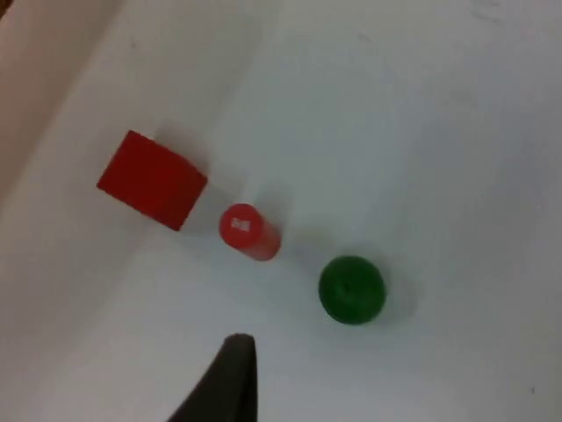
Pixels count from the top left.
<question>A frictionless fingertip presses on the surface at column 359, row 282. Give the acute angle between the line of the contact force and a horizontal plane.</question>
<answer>~73°</answer>
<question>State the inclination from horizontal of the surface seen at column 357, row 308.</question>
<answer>~31°</answer>
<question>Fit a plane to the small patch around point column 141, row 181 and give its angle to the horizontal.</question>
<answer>~8°</answer>
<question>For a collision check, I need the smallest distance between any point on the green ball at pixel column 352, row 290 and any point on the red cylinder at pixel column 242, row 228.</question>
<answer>~3.9 centimetres</answer>
